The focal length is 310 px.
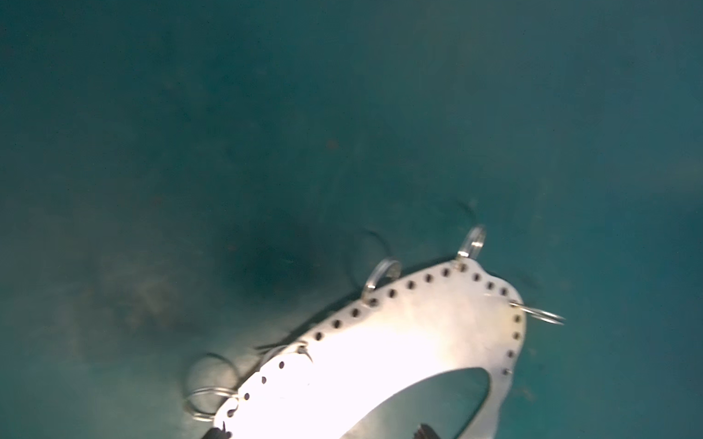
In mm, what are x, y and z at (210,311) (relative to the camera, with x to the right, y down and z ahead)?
(-57, 34, 115)

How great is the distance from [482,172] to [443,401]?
10.9 cm

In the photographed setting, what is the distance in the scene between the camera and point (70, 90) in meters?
0.098

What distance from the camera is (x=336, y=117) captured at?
13.1 centimetres

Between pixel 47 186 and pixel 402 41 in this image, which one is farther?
pixel 402 41

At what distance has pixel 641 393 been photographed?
212mm

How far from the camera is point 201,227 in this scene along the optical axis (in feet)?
0.373

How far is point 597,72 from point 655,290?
128mm

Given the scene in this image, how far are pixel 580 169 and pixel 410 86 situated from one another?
103 millimetres

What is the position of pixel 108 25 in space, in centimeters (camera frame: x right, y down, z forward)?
(-8.0, -5.9, 10.2)

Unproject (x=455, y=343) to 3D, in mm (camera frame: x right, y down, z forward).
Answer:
(52, 59, 157)

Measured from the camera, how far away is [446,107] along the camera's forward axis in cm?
14.8

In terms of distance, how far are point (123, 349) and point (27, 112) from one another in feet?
0.266

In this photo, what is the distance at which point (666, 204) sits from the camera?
20.3cm

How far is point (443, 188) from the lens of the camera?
0.150 metres

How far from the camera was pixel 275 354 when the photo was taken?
124 millimetres

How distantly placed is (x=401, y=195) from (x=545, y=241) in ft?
0.284

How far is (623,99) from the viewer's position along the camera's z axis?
185 mm

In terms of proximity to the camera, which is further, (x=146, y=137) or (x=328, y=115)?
(x=328, y=115)

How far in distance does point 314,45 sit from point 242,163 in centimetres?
5.1

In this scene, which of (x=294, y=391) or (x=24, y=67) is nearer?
(x=24, y=67)
